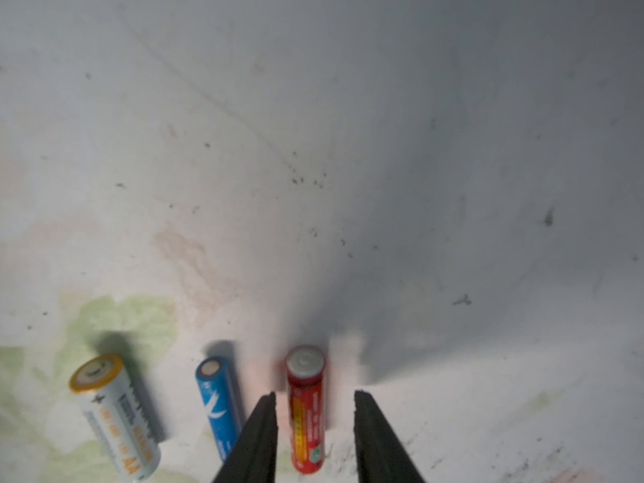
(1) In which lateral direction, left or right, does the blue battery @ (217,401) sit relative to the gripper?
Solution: left
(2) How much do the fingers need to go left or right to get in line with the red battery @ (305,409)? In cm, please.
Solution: 0.1 centimetres to the left
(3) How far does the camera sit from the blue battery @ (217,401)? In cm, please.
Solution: 9.1 centimetres
